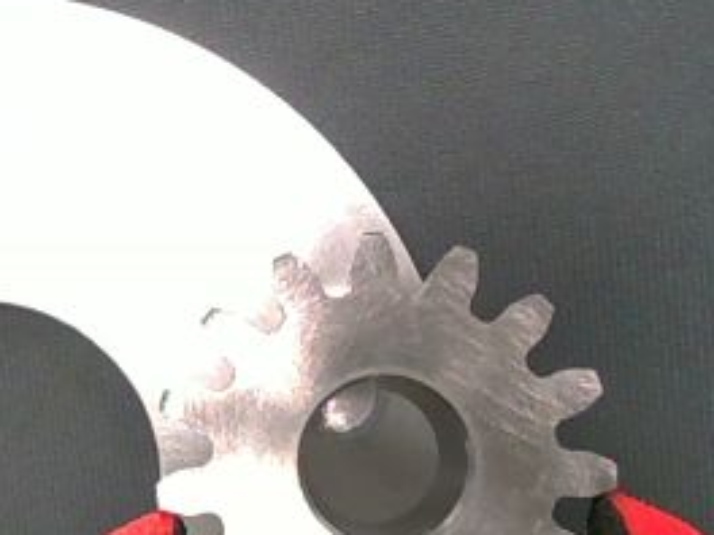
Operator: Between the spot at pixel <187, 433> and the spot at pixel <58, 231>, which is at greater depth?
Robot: the spot at pixel <58, 231>
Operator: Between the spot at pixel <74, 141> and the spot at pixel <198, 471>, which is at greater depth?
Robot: the spot at pixel <74, 141>
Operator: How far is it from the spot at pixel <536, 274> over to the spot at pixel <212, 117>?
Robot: 5.1 cm
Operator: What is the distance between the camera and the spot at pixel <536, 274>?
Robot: 15.3 cm
